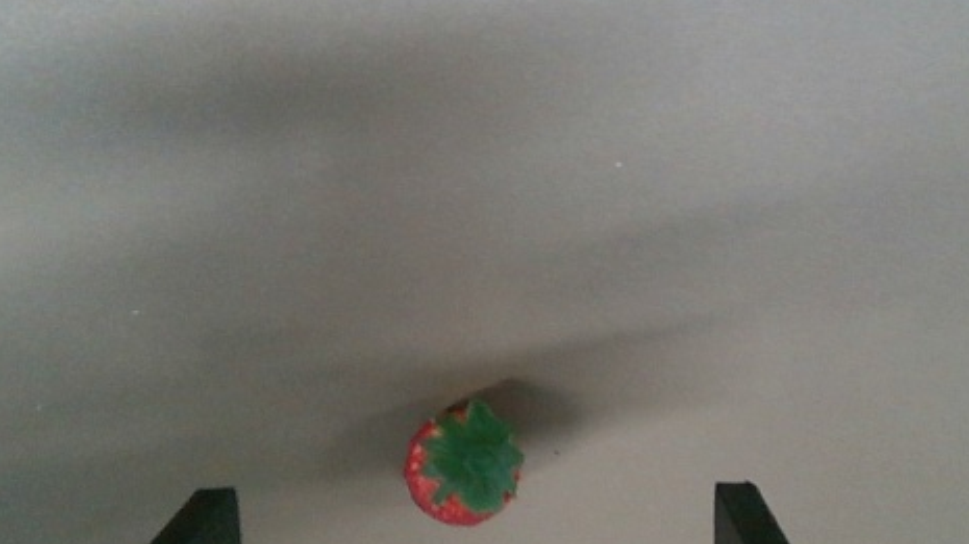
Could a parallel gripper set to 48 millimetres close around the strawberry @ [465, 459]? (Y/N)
Y
